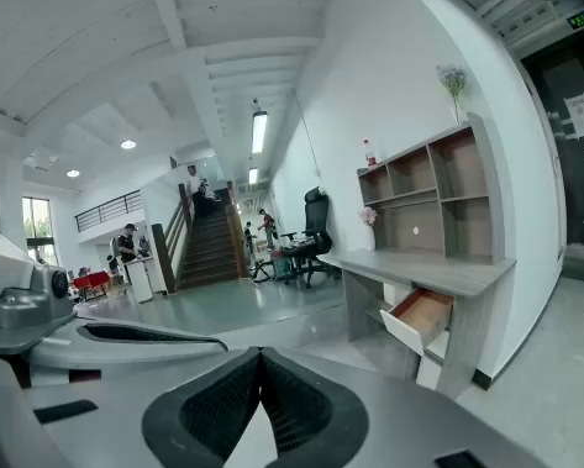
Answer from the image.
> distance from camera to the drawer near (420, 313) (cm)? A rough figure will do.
65 cm
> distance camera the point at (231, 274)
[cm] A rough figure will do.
311 cm
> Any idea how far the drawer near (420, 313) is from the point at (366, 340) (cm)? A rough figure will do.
90 cm
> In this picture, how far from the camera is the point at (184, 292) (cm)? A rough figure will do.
281 cm
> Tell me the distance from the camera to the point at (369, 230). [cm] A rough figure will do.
133 cm
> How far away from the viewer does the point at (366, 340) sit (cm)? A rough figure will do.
135 cm
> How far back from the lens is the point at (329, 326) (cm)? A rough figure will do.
147 cm
